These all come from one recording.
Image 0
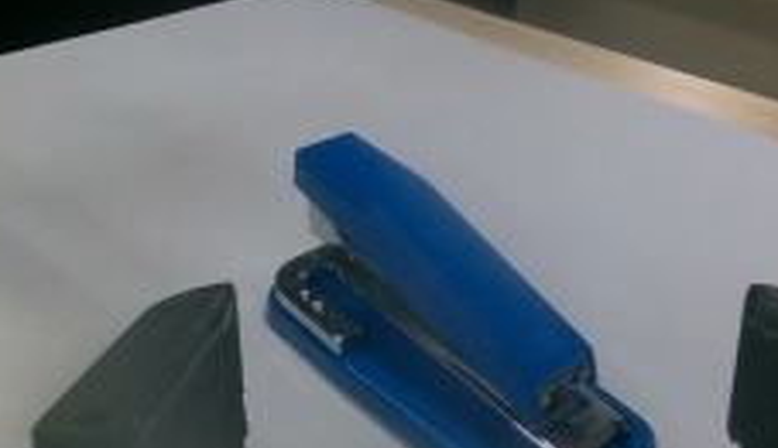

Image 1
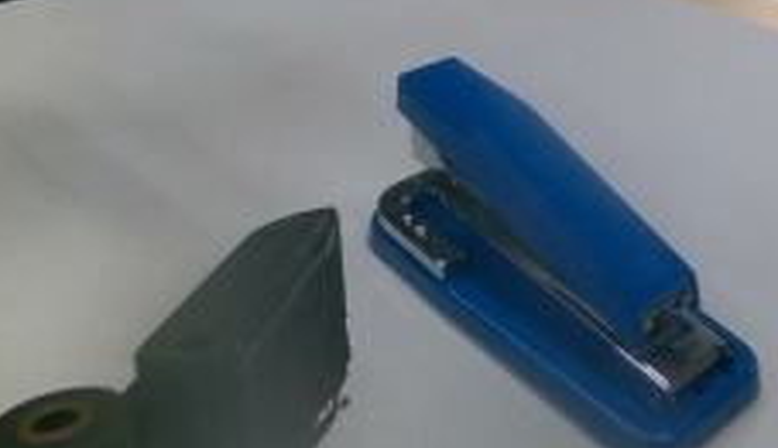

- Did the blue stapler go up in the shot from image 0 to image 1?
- Yes.
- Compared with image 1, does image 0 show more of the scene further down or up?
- Up.
